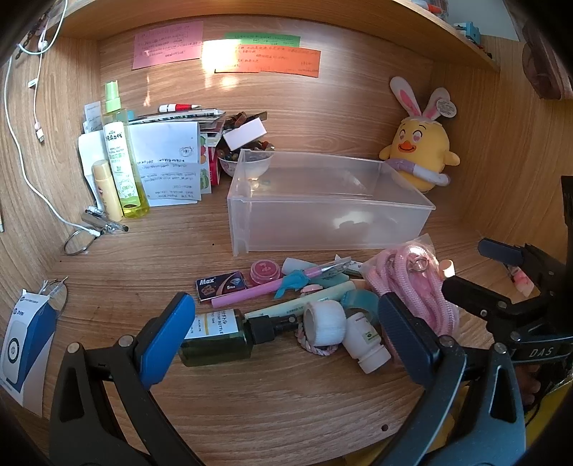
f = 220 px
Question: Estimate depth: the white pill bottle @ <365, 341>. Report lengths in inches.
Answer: 5.8 in

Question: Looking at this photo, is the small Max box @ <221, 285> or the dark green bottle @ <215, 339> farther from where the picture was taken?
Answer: The small Max box

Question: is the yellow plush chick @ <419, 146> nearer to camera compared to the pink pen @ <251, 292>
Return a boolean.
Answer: False

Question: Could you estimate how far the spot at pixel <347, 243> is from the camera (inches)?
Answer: 10.4 in

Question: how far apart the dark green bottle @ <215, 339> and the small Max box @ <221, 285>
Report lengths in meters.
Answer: 0.080 m

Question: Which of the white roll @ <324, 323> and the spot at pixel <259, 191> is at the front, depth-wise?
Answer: The white roll @ <324, 323>

